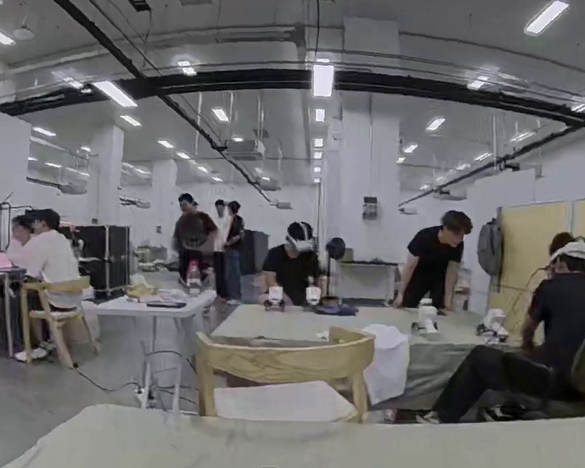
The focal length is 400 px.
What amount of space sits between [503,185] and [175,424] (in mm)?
3515

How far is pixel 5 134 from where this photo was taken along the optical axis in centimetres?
519.1

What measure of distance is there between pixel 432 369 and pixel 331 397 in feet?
2.939

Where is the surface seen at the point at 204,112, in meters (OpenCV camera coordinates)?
(-1.920, -2.694, 8.453)

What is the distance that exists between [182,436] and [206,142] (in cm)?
818.0

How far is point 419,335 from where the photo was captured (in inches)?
83.87

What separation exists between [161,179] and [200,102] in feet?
6.109

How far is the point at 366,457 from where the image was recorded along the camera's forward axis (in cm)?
82.3

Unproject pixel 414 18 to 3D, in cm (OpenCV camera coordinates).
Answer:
(217.9, -405.5, 657.6)

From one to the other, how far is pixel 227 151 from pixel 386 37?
3.891 m

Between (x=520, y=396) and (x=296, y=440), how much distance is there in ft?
3.544

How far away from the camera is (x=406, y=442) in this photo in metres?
0.888

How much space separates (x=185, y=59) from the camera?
665.6cm

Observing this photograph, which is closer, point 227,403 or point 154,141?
point 227,403

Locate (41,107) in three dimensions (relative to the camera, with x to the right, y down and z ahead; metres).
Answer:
(-4.617, -2.524, 6.364)

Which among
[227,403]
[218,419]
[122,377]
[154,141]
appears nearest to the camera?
[218,419]

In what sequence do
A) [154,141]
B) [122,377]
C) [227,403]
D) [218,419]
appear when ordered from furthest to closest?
[154,141]
[122,377]
[227,403]
[218,419]

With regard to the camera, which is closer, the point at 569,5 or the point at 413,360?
the point at 413,360

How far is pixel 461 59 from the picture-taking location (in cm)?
722.8

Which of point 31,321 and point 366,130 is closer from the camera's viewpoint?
point 31,321

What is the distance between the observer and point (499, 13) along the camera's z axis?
586.8 cm

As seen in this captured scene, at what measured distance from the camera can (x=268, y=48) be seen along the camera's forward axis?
21.200 ft

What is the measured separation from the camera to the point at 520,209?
2.870 metres
